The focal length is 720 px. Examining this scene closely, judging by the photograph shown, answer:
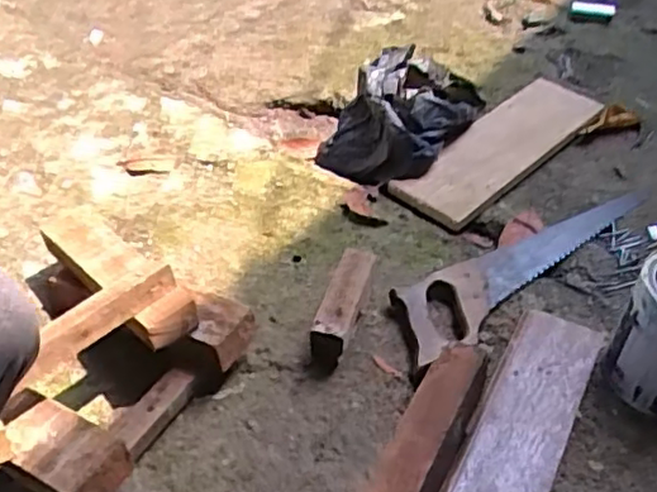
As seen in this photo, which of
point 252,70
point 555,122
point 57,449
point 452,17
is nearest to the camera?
point 57,449

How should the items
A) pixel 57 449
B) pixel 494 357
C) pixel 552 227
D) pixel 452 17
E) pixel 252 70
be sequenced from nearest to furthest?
pixel 57 449 → pixel 494 357 → pixel 552 227 → pixel 252 70 → pixel 452 17

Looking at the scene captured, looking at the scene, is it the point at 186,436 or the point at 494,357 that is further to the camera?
the point at 494,357

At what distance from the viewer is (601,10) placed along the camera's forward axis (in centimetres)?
131.0

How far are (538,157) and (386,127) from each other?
0.225 m

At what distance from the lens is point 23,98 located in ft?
3.585

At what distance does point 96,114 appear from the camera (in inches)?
41.57

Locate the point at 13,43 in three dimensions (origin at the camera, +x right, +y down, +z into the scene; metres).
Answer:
(-0.524, -0.337, 1.202)

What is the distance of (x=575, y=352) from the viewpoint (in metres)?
0.734

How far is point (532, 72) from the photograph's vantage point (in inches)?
47.36

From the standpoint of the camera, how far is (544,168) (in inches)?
38.98

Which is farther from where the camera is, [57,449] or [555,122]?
[555,122]

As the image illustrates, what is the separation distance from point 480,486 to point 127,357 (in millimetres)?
352

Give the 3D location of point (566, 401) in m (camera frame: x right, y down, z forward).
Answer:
(0.227, 0.149, 0.692)

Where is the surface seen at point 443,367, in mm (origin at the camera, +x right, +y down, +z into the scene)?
(103, 109, 651)

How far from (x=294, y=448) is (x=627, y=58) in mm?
948

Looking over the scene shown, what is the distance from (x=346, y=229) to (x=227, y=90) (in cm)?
38.4

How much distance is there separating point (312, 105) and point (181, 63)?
23.3cm

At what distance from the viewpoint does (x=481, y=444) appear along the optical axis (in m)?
0.650

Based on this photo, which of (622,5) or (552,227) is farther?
(622,5)

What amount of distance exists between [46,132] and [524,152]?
2.199 ft

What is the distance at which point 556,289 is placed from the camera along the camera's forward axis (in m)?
0.821

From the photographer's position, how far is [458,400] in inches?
24.36
